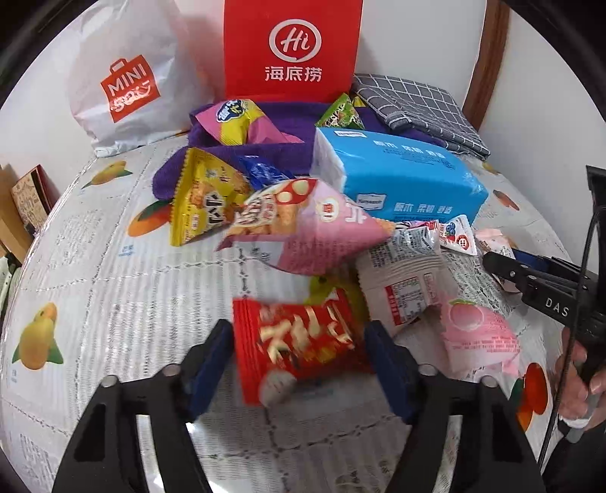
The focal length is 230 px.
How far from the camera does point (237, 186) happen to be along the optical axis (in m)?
0.154

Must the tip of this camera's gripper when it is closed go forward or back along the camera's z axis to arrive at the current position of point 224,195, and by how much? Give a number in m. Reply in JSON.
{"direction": "forward", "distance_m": 0.019}

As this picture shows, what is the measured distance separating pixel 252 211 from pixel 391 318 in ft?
0.309

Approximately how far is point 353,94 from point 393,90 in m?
0.118

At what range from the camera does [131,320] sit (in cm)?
11.6

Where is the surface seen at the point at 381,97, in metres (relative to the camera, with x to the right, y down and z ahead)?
(0.152, -0.307, 0.330)

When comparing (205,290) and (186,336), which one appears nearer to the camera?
(186,336)

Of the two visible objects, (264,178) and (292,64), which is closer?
(264,178)

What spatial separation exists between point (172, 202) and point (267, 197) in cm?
12.5

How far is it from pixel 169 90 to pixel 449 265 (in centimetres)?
41.6

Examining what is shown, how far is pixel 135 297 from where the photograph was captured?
127 mm

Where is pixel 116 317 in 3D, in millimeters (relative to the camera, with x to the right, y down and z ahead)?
(-119, 36, 115)

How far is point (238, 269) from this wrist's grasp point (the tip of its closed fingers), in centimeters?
5.3

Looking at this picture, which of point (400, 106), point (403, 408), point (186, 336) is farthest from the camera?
point (400, 106)

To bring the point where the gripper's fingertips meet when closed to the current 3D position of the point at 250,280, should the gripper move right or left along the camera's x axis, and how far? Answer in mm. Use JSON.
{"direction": "left", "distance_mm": 30}

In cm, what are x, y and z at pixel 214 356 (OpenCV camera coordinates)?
(-3.4, 3.8, 8.6)

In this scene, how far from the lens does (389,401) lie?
74 mm

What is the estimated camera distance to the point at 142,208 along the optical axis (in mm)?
183

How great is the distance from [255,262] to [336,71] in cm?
37.0

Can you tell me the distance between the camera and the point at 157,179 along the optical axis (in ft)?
0.593

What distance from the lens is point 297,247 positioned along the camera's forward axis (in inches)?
4.69

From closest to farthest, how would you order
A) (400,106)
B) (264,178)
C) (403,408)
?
(403,408) → (264,178) → (400,106)

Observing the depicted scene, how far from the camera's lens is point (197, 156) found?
0.126 meters

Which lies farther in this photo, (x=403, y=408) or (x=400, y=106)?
(x=400, y=106)

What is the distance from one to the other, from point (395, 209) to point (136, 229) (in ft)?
0.700

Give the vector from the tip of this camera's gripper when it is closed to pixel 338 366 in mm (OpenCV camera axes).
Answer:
(19, 13, -30)

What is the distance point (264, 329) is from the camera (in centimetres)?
10.1
